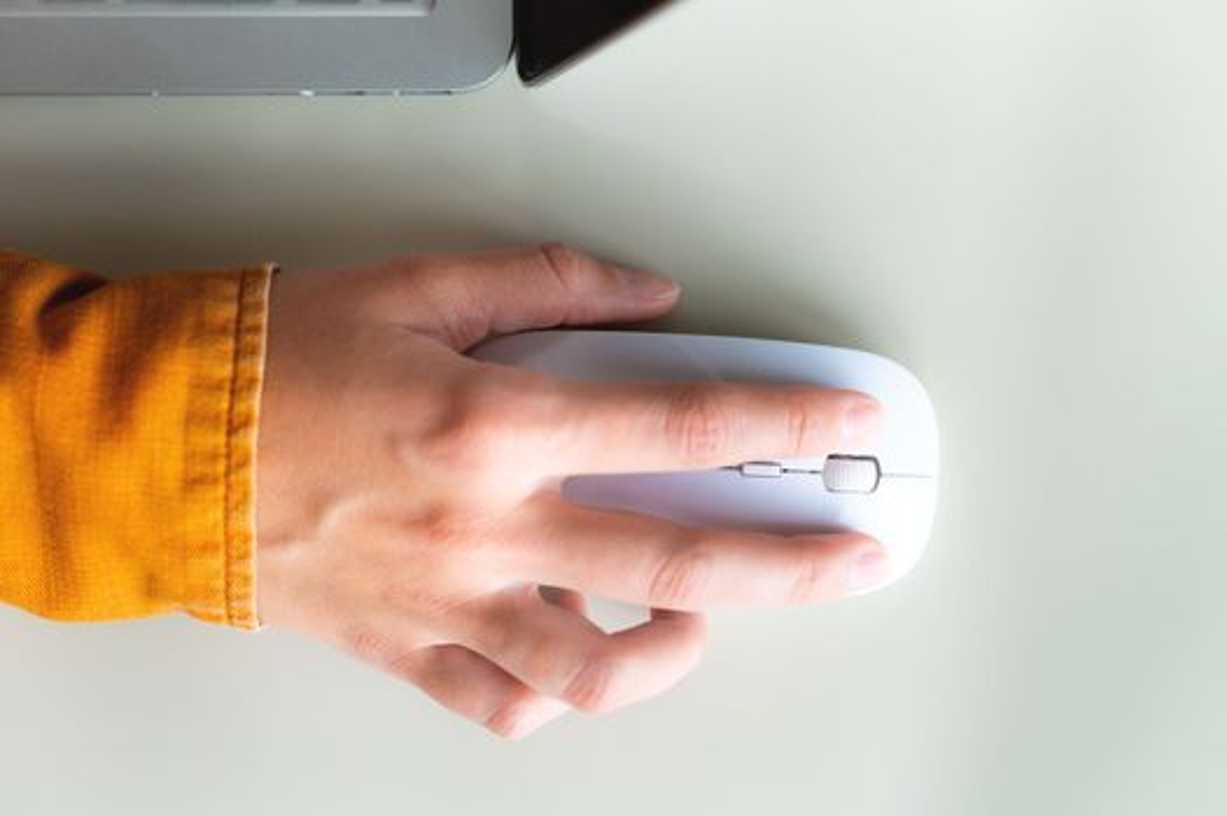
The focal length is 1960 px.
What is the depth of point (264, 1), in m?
0.42
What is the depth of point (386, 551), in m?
0.42
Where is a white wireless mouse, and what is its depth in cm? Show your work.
Position in the image: (759, 486)
Opposite edges: (479, 350), (936, 490)
Apparent span = √((936 − 479)² + (490 − 350)²) = 478 px
Physical span ≈ 10.5 cm
Distance from the camera = focal length × physical span ÷ apparent span = 1960 × 10.5 ÷ 478 = 43.1 cm
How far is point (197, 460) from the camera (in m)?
0.41
